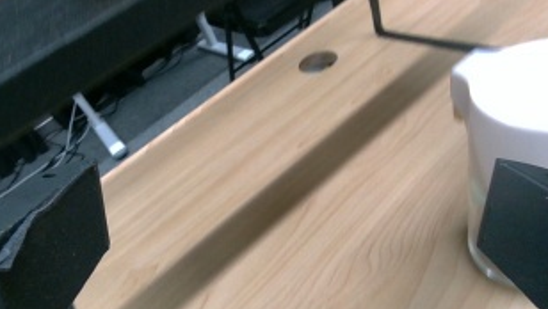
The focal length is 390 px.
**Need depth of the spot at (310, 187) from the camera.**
About 28.7 cm.

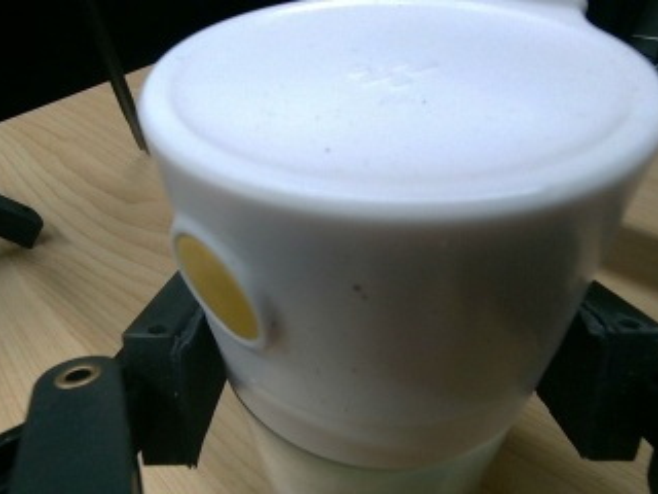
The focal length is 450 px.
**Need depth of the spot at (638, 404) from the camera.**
About 7.0 cm.

